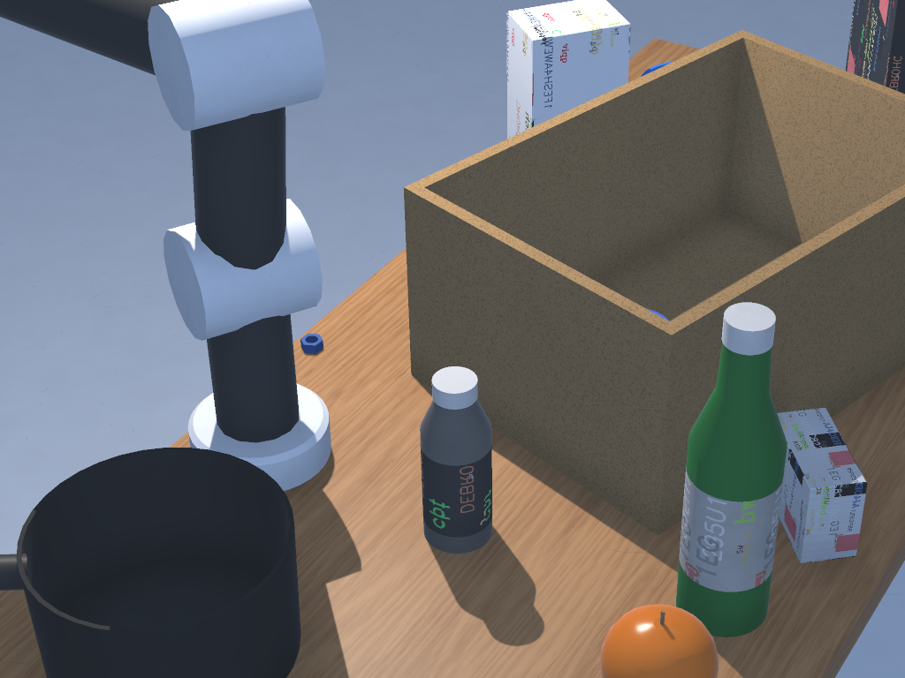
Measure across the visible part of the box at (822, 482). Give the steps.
Actual span ≈ 10.6 cm
Edges: (821, 408), (824, 560)
Apparent span = √((824 − 821)² + (560 − 408)²) = 152 px
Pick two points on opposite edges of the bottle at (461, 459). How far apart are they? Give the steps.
Actual span ≈ 4.7 cm
Edges: (421, 461), (491, 458)
Apparent span = √((491 − 421)² + (461 − 458)²) = 70 px
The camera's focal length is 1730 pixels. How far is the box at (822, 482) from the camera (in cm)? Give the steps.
Distance = focal length × actual span ÷ apparent span = 1730 × 10.6 ÷ 152 = 120.6 cm
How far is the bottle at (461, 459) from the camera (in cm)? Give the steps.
Distance = focal length × actual span ÷ apparent span = 1730 × 4.7 ÷ 70 = 116.2 cm
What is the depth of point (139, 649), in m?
1.005
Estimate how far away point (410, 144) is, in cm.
307.6
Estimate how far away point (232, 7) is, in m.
1.029
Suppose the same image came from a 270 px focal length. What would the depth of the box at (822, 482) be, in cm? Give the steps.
Distance = focal length × actual span ÷ apparent span = 270 × 10.6 ÷ 152 = 18.8 cm
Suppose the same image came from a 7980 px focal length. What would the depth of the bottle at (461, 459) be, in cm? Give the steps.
Distance = focal length × actual span ÷ apparent span = 7980 × 4.7 ÷ 70 = 535.8 cm
